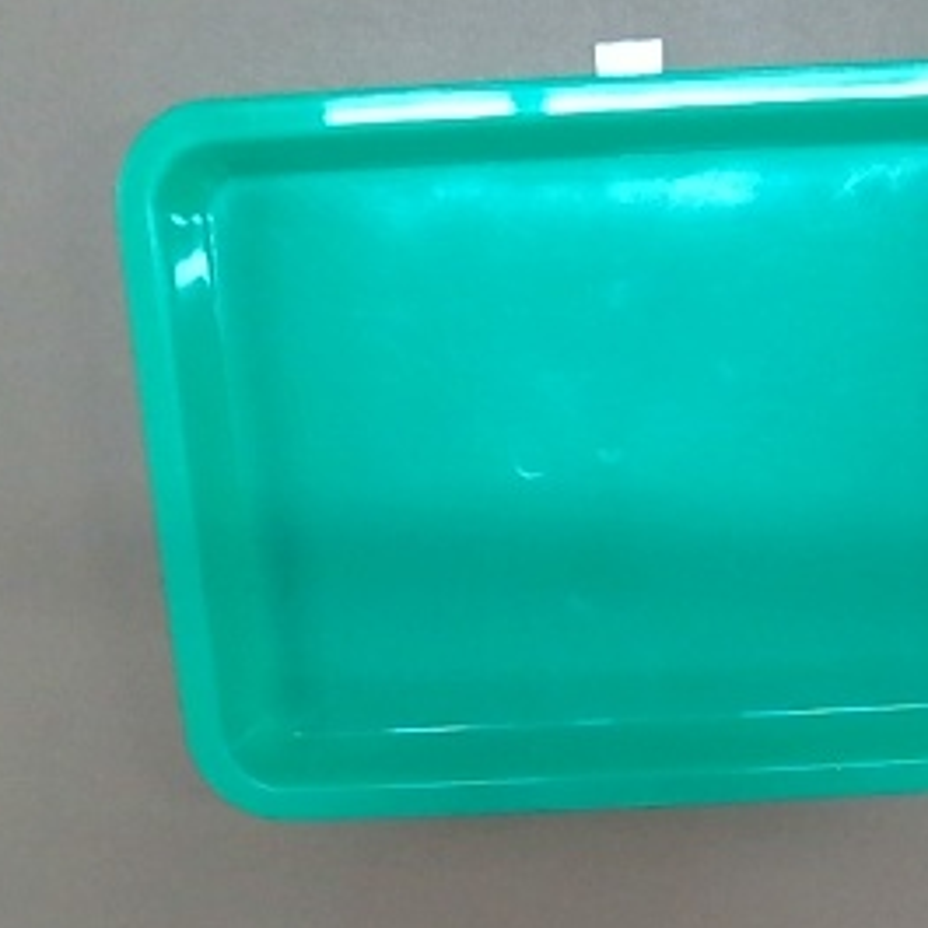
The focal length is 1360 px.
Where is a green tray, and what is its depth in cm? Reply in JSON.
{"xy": [607, 428], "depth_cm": 51.3}
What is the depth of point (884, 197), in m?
0.49
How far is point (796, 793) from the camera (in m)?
0.52
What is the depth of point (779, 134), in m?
0.48
